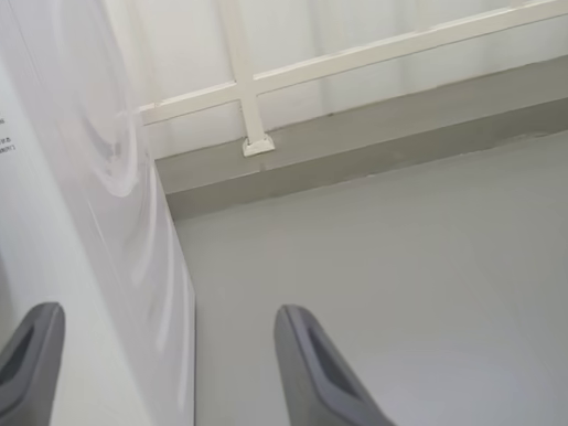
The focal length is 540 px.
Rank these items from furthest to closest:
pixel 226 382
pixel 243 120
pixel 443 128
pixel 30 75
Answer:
pixel 243 120 → pixel 443 128 → pixel 226 382 → pixel 30 75

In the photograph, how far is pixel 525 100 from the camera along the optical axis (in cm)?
134.1

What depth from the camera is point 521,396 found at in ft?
2.322

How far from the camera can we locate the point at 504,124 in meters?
1.319

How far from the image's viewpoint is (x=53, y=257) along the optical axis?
424 mm

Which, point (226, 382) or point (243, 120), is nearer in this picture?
point (226, 382)

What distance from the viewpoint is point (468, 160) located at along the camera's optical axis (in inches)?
51.27

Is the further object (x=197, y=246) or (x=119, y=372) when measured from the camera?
(x=197, y=246)

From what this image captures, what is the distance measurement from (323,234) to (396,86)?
0.576 metres

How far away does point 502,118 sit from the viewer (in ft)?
4.315

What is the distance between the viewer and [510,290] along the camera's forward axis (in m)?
0.890

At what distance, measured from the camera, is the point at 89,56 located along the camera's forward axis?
0.591 meters

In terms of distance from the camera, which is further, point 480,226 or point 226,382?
point 480,226

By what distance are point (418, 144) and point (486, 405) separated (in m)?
0.726

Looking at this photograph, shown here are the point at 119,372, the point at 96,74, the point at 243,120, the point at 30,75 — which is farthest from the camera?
the point at 243,120

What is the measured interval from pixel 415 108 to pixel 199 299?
0.755 metres

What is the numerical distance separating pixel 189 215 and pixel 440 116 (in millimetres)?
611

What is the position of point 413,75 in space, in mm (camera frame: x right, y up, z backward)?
(309, 341, -1526)

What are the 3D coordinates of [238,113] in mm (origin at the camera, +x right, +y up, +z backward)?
(-124, 259, -1458)

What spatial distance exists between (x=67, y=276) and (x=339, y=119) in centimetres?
114.6

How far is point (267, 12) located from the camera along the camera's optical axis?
1.341m

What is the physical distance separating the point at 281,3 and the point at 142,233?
85.5 centimetres

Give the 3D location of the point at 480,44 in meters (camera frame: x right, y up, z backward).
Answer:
(0.460, 0.404, -1.513)
